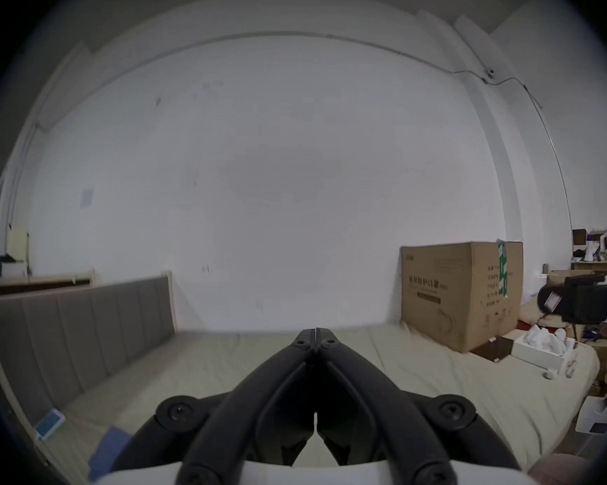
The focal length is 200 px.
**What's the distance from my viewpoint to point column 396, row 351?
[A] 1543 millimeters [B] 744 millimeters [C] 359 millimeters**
B

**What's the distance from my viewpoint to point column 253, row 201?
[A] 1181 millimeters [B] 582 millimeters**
A

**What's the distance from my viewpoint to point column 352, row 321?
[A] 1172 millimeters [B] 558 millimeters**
A

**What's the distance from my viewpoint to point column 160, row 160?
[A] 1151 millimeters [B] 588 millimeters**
A

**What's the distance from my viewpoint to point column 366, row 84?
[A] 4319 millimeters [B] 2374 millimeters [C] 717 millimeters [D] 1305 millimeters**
D

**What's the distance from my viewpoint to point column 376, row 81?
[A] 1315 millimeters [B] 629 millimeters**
A

